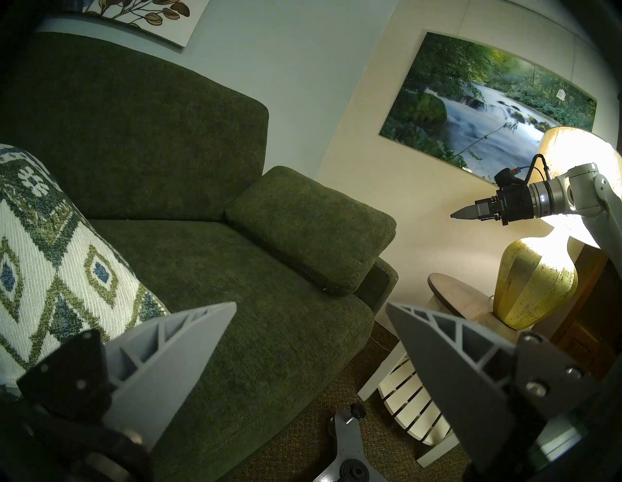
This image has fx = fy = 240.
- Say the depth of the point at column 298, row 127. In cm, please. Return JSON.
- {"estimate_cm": 144.7}
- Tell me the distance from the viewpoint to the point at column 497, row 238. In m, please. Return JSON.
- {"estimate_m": 1.226}
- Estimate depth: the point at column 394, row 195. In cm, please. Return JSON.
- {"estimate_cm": 154.9}
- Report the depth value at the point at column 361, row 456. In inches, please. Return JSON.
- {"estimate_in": 25.9}
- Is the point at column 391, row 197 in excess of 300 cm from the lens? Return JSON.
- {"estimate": false}
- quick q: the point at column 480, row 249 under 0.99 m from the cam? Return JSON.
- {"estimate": false}
